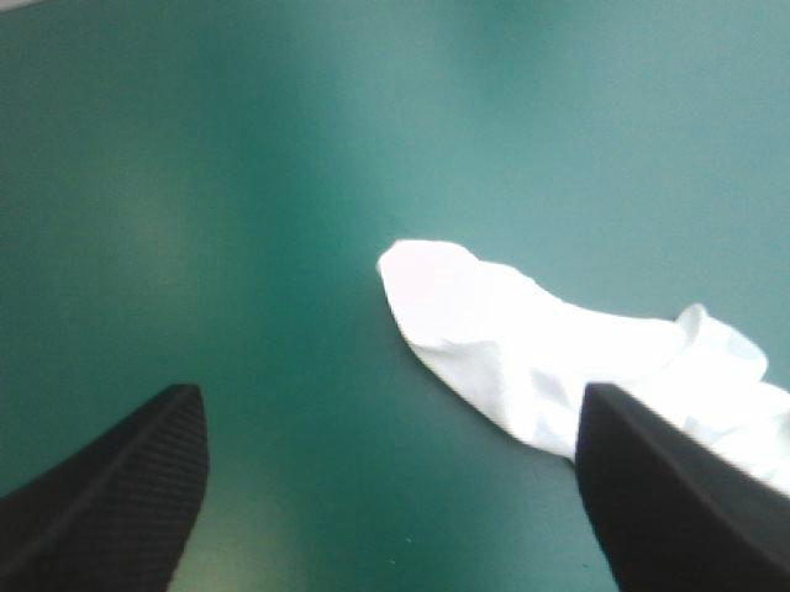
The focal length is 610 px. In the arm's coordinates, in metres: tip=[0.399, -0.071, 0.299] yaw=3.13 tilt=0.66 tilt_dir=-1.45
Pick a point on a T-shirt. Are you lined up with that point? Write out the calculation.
T-shirt: pixel (494, 333)
Spot straight below the gripper: (438, 440)
Offset right in the picture ≈ 0.033 m
Offset up in the picture ≈ 0.055 m
Picture right, in the arm's axes = (cos(yaw), sin(yaw)) = (cos(3.13), sin(3.13)) = (-1.000, 0.012)
Picture up, in the arm's axes = (-sin(yaw), cos(yaw)) = (-0.012, -1.000)
Move = offset right × picture right + offset up × picture up = 0.033 × (-1.000, 0.012) + 0.055 × (-0.012, -1.000) = (-0.034, -0.055) m
New position = tip + move = (0.399, -0.071) + (-0.034, -0.055) = (0.365, -0.126) m
Distance to move = √((-0.034)² + (-0.055)²) = 0.065 m
Lined up (within 0.02 m)? 0.065 ≥ 0.02, so no
